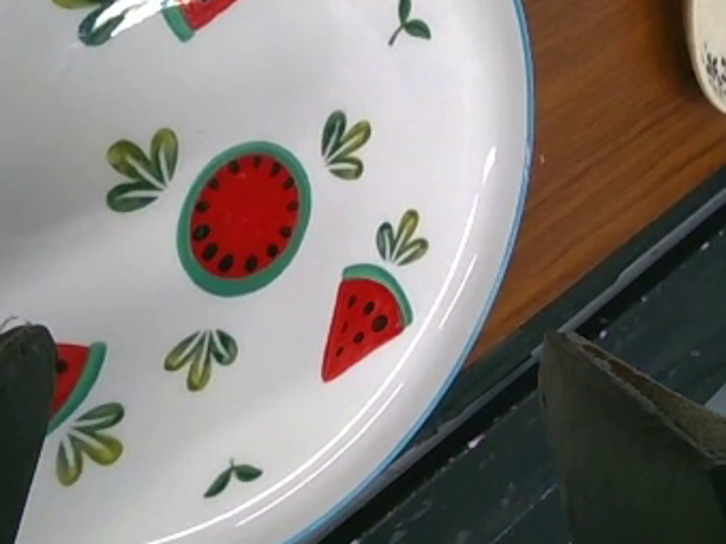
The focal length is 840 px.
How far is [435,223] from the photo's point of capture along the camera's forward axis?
0.865 ft

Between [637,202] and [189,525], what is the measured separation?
0.248 m

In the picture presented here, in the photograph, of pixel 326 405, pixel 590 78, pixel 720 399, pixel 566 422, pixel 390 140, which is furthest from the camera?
pixel 720 399

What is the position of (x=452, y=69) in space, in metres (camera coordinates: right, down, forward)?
(0.026, -0.059, 0.242)

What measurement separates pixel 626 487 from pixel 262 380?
0.146 metres

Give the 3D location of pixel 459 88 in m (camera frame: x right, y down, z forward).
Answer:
(0.029, -0.055, 0.247)

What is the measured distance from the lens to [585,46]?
12.43 inches

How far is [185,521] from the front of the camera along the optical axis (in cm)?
24.0

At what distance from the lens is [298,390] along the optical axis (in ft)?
0.828

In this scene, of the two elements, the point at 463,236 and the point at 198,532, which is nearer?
the point at 198,532

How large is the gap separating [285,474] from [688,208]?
0.272 metres

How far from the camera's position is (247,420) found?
0.798 ft

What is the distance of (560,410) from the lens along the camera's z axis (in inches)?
5.44

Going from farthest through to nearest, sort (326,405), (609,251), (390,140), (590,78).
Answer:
(609,251)
(590,78)
(326,405)
(390,140)

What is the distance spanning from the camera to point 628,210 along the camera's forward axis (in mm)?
380

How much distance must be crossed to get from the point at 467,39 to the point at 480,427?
180 mm

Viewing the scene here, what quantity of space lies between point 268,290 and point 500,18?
10.1 cm

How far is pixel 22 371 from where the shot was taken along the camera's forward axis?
0.434 ft

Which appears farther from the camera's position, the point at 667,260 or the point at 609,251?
the point at 667,260

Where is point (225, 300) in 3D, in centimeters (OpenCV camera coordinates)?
(-3.6, 0.7, 22.0)

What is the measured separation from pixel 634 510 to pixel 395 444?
0.167 meters

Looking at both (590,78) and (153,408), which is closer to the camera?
(153,408)

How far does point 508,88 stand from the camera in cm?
24.9
